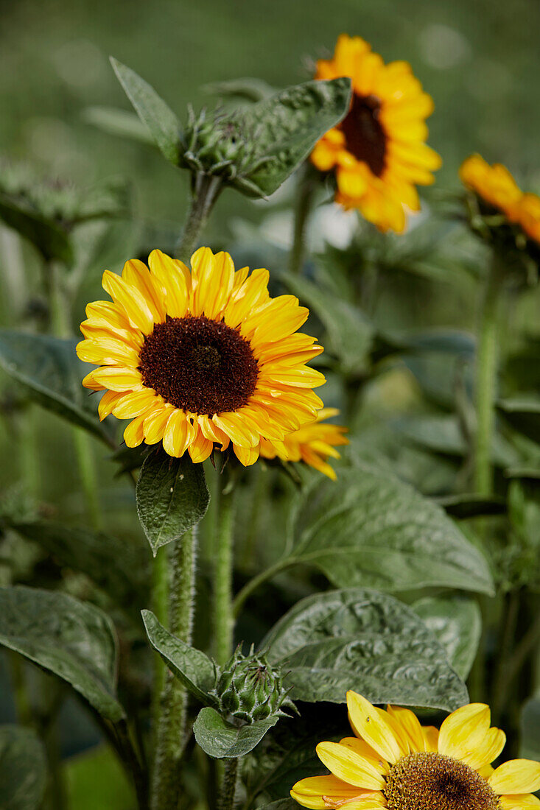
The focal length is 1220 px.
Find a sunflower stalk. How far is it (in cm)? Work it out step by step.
Position in the image: (486, 378)
Endpoints: (482, 492), (493, 252)
Size in pixels = √((493 - 482)² + (492 - 252)²) = 240 px
Physical size ≈ 18.4 cm
Distance = focal length × physical size / size in pixels = 1220 × 18.4 / 240 = 93.5 cm
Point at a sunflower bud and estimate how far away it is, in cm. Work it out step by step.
Position in the image: (251, 688)
Endpoints: (220, 670), (295, 710)
Size in pixels = √((295 - 220)² + (710 - 670)²) = 85 px
Physical size ≈ 4.3 cm
Distance = focal length × physical size / size in pixels = 1220 × 4.3 / 85 = 61.7 cm
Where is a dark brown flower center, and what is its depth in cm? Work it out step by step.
Position in the image: (199, 365)
Endpoints: (143, 346), (256, 385)
Size in pixels = √((256 - 143)² + (385 - 346)²) = 120 px
Physical size ≈ 6.4 cm
Distance = focal length × physical size / size in pixels = 1220 × 6.4 / 120 = 65.1 cm
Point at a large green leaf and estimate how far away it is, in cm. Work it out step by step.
Position in the image: (381, 534)
Endpoints: (296, 509), (489, 572)
Size in pixels = √((489 - 296)² + (572 - 509)²) = 203 px
Physical size ≈ 13.1 cm
Distance = focal length × physical size / size in pixels = 1220 × 13.1 / 203 = 78.7 cm
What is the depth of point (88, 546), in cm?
82.1
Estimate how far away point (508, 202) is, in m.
0.888
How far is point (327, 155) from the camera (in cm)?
86.4
